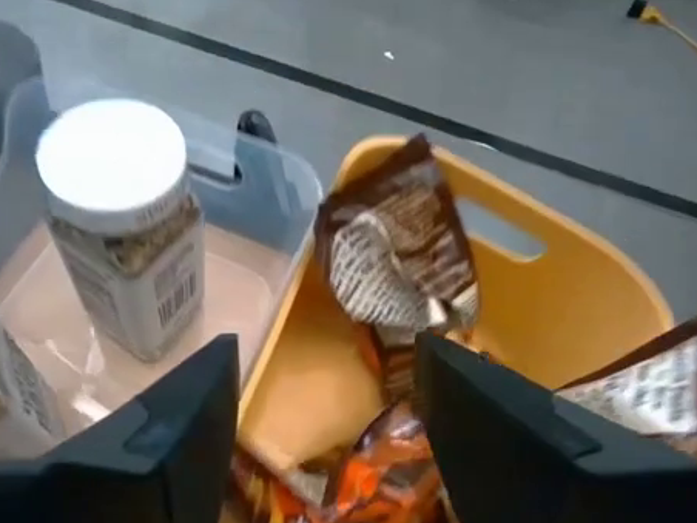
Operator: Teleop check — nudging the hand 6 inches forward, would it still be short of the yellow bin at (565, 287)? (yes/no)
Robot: no
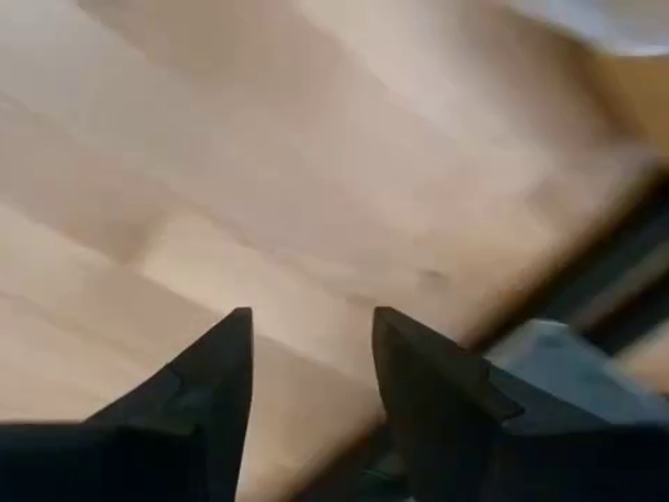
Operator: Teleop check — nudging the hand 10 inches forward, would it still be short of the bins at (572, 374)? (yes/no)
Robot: no
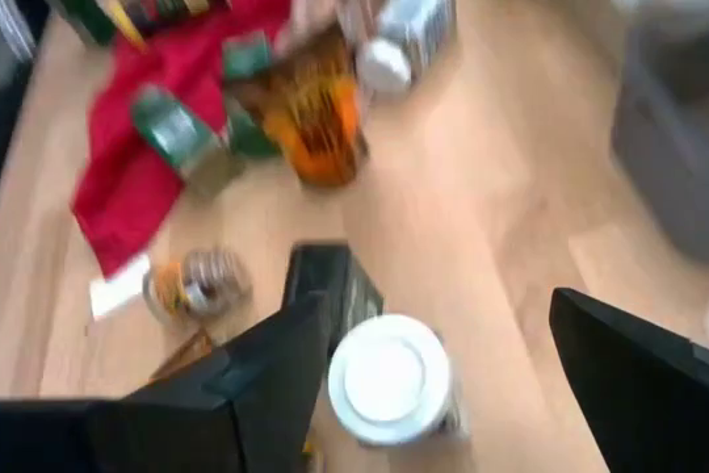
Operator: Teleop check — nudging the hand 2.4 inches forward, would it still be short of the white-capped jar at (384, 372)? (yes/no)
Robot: no
